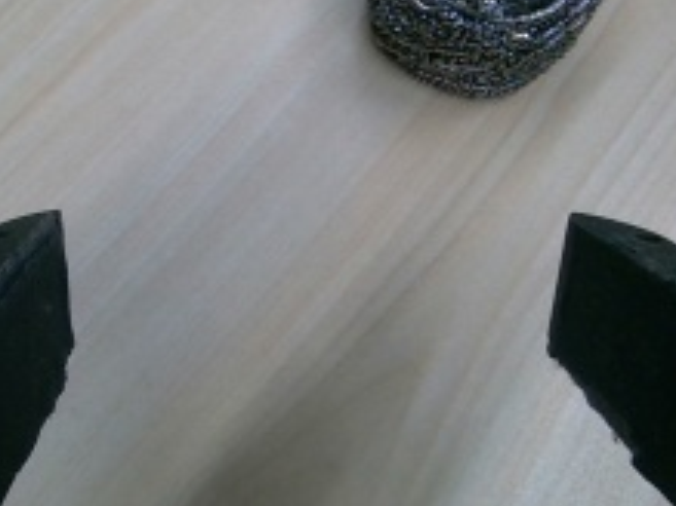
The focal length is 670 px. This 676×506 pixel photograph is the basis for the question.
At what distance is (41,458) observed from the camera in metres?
0.148

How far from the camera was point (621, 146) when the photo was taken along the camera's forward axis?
0.604 ft

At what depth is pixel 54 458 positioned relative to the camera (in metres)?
0.149

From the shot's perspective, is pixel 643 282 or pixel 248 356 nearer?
pixel 643 282

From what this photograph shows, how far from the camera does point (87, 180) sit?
0.552ft

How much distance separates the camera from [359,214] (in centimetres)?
17.2

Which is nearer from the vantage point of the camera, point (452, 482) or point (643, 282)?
point (643, 282)

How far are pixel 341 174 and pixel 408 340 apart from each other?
0.149 ft

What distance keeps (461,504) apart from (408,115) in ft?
0.315

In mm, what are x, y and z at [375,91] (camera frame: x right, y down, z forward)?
(10, -44, 183)

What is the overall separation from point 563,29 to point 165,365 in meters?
0.122

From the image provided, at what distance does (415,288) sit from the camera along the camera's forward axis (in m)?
0.167

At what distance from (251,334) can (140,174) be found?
0.051 metres

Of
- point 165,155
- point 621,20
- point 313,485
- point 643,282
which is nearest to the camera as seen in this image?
point 643,282

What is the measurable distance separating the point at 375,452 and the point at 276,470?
0.074ft

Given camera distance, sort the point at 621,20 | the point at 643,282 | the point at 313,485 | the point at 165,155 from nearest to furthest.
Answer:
1. the point at 643,282
2. the point at 313,485
3. the point at 165,155
4. the point at 621,20

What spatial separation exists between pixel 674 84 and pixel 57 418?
0.182 m

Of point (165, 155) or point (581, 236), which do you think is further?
point (165, 155)

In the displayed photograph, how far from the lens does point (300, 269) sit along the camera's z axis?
0.166 metres

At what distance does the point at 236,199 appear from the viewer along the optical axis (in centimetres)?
17.0

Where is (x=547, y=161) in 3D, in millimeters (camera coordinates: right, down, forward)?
(54, -24, 181)

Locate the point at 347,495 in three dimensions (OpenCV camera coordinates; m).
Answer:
(0.001, 0.053, 0.152)

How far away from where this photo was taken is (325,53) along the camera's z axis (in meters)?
0.186
